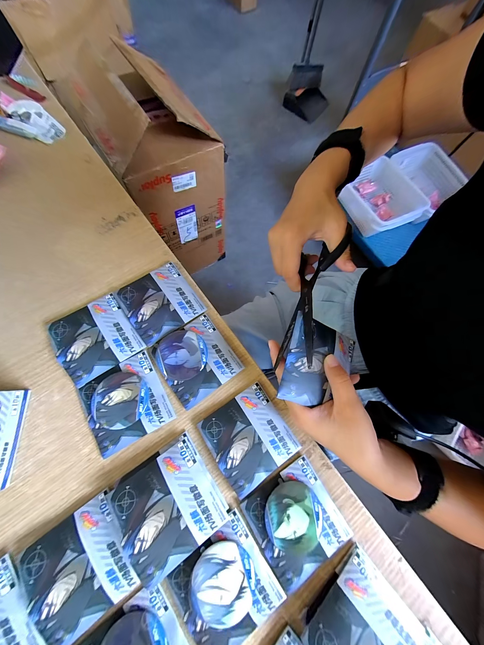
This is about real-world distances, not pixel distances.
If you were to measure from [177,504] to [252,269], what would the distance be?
3.307ft

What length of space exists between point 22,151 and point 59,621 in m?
0.573

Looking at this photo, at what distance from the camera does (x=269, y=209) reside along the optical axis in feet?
3.969

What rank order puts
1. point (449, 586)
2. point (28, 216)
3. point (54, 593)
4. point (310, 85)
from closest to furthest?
point (54, 593) < point (28, 216) < point (449, 586) < point (310, 85)

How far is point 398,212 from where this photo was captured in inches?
37.60

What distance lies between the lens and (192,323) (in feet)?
0.851

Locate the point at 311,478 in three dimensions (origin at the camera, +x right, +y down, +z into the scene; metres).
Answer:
(0.073, 0.163, 0.220)

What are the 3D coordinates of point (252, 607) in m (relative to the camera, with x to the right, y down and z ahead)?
(0.010, 0.252, 0.187)

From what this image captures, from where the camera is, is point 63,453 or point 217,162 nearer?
point 63,453

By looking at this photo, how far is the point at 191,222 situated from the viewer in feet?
2.522

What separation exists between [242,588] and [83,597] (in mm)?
136

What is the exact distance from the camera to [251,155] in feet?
4.307

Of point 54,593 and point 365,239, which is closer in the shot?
point 54,593

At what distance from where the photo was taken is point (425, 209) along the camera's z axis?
87.4cm

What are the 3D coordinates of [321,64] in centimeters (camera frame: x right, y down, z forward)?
(53.8, -176.2, 141.1)

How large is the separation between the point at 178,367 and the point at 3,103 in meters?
0.518

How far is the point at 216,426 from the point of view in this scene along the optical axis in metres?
0.225

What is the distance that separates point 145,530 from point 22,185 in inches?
18.88

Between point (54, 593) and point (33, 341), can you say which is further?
point (33, 341)

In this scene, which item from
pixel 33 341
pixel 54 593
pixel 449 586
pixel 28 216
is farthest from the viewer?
pixel 449 586

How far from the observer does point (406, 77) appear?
23.3 cm

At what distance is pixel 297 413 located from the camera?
7.64 inches

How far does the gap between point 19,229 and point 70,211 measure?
0.223 feet
